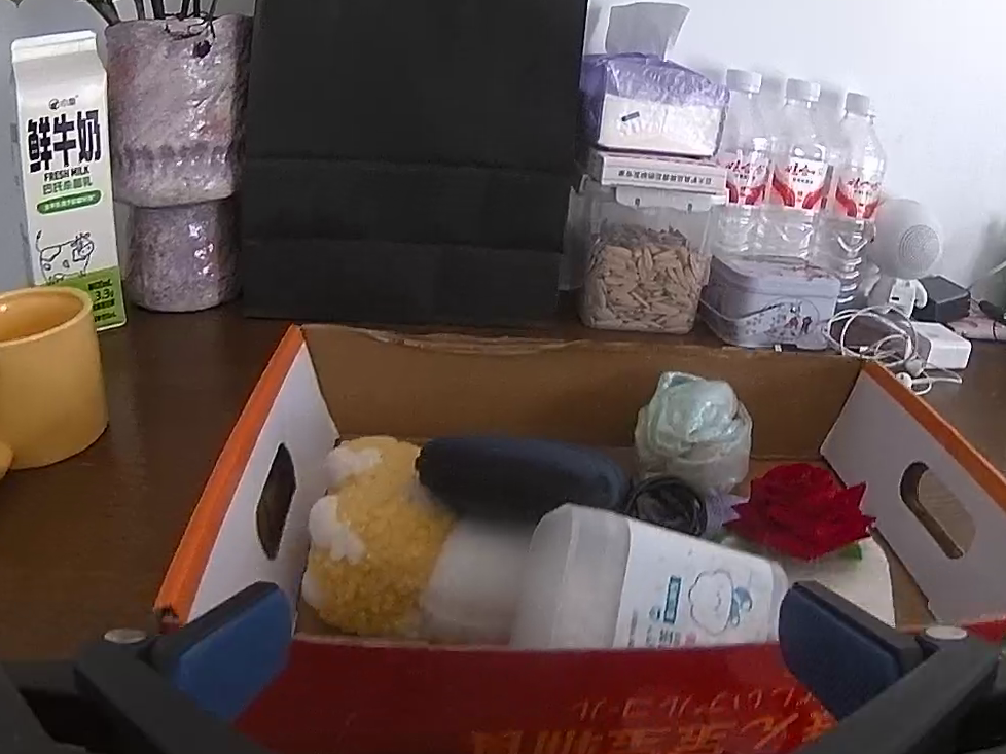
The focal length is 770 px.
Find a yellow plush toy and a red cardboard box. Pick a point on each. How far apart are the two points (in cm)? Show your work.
Yellow plush toy: at (378, 532), depth ≈ 26.2 cm
Red cardboard box: at (378, 709), depth ≈ 20.5 cm
Difference across the image ≈ 4.4 cm
Depth difference = 26.2 − 20.5 = 5.7 cm
Total distance = √(difference across the image² + depth difference²) = √(4.4² + 5.7²) = 7.2 cm
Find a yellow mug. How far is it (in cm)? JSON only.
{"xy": [24, 356], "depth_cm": 33.8}
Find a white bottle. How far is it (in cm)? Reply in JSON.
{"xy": [858, 175], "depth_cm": 67.3}
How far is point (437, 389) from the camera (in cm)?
41.2
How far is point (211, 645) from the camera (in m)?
0.105
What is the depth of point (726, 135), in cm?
66.1
